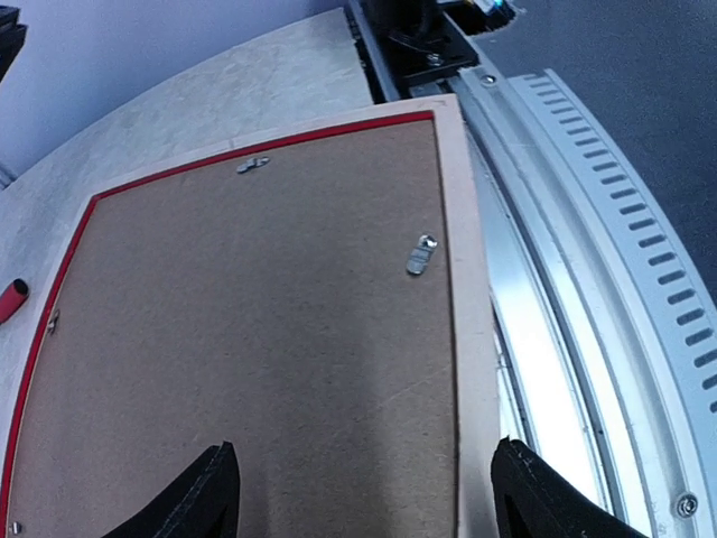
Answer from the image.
Distance to pixel (84, 177) exceeds distance to pixel (653, 178) by how much?
A. 56 millimeters
B. 200 millimeters
C. 131 millimeters
D. 86 millimeters
B
which of pixel (287, 244) and pixel (36, 155) does the camera see from farther away
A. pixel (36, 155)
B. pixel (287, 244)
A
How do pixel (304, 325) and pixel (527, 415) compare, which is closer to the camera?
A. pixel (527, 415)
B. pixel (304, 325)
A
How far is pixel (527, 415) to pixel (287, 244)?
A. 77 millimeters
B. 149 millimeters
B
Could you check if pixel (258, 345) is closer to the camera than 100 millimeters?
A. No
B. Yes
A
How far is it from pixel (84, 177) over to pixel (304, 325)?
A. 626 millimeters
B. 1038 millimeters
C. 1722 millimeters
D. 377 millimeters
D
Not the pixel distance, the real one: how far is pixel (653, 178) from pixel (36, 155)?
A. 413 millimeters
B. 898 millimeters
B
